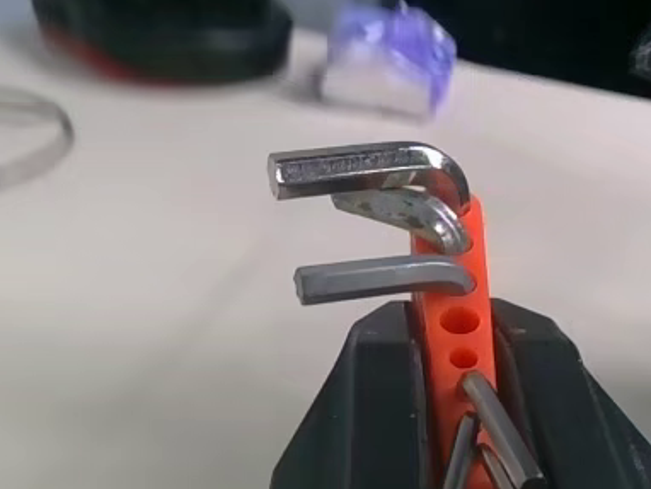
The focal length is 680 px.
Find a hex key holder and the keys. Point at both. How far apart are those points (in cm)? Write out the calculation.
Hex key holder: at (454, 338), depth: about 7.8 cm
Keys: at (363, 171), depth: about 8.2 cm
Offset in the image plane: about 2.2 cm
Depth offset = 8.2 - 7.8 = 0.4 cm
Straight-line distance = sqrt(offset in the image plane^2 + depth offset^2) = sqrt(2.2^2 + 0.4^2) = 2.2 cm
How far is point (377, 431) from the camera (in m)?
0.065
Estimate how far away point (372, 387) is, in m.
0.071
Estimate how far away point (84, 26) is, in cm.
52.9
